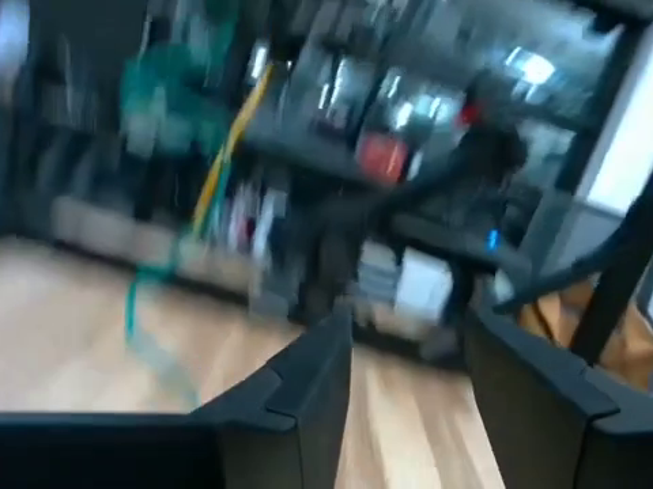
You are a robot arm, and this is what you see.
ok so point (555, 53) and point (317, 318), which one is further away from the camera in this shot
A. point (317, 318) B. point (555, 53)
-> B
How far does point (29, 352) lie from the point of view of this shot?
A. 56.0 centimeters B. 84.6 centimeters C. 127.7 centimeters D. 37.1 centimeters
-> D
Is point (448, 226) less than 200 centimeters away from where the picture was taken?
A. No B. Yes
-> B
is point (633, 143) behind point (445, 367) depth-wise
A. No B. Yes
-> B
